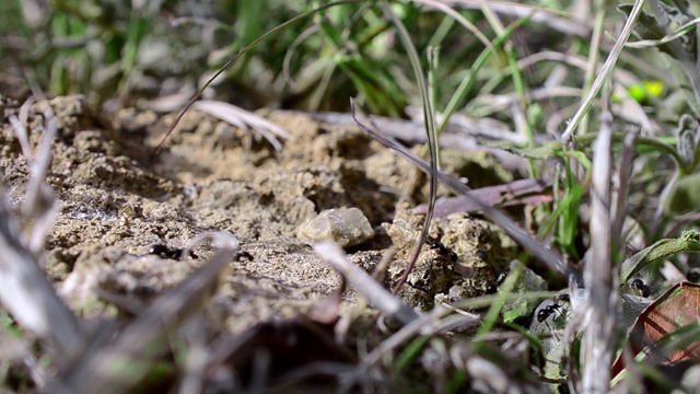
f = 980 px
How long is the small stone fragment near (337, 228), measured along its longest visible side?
about 15 mm
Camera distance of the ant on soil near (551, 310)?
about 190 mm
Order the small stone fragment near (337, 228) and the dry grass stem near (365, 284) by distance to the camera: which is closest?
the dry grass stem
